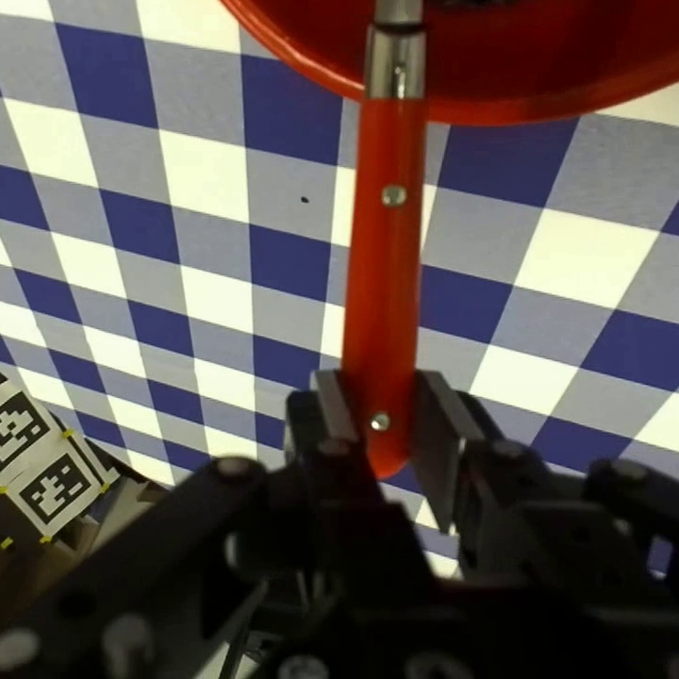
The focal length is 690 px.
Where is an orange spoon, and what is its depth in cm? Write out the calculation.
Pixel: (388, 245)
Edge pixels: (350, 236), (420, 240)
Size in pixels = √((420 - 350)² + (240 - 236)²) = 70 px
True size ≈ 1.6 cm
Distance = focal length · true size / size in pixels = 690 · 1.6 / 70 = 15.8 cm
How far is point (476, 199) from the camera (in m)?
0.274
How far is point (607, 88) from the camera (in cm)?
17.0
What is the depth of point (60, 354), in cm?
51.6
